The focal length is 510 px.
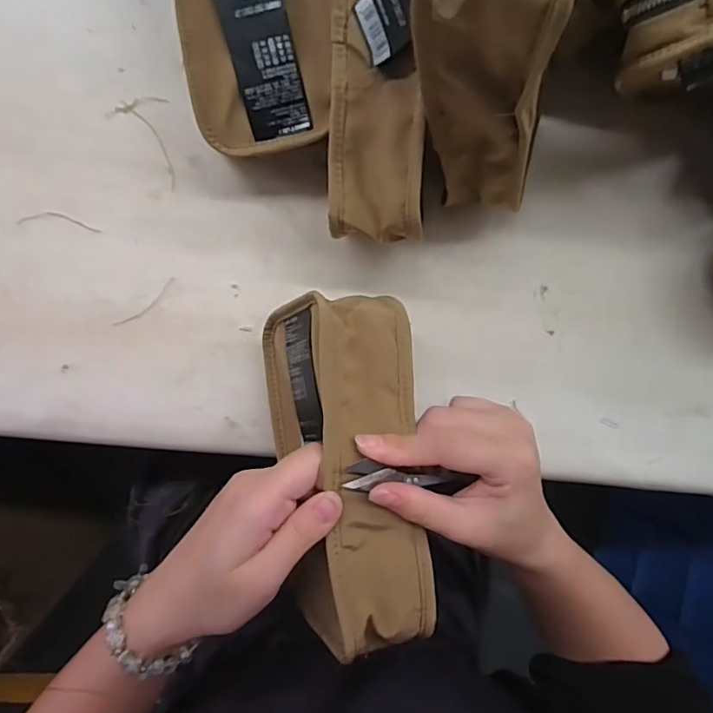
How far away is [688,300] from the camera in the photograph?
1.311 ft

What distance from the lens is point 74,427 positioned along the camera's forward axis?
0.331 metres

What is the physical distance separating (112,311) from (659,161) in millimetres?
406

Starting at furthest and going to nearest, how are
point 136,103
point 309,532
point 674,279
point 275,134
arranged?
point 674,279 > point 136,103 > point 275,134 > point 309,532

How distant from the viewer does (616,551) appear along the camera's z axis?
1066 mm

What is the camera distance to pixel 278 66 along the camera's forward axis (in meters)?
0.296

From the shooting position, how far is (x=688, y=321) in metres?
0.400

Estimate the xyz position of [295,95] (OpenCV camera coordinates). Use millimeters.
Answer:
(-35, -148, 302)

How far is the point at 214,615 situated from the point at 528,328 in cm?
28.0

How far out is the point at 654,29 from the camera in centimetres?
24.3

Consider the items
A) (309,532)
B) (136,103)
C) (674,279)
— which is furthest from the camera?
(674,279)

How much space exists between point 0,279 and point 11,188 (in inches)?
2.25

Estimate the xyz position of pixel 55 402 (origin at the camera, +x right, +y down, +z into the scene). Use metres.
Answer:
(-0.196, 0.030, 0.328)

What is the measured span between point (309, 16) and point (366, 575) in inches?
12.00

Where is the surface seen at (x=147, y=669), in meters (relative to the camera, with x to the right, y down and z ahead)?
(-0.111, 0.165, 0.258)

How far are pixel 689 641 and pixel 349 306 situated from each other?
3.362 feet

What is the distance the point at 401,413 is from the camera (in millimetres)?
268

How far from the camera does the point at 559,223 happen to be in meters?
0.383

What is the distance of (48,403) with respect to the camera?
32.7cm

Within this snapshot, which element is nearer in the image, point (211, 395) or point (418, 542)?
point (418, 542)

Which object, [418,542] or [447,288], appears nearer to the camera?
[418,542]

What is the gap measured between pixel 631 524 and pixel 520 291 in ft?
2.909

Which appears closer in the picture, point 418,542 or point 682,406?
point 418,542
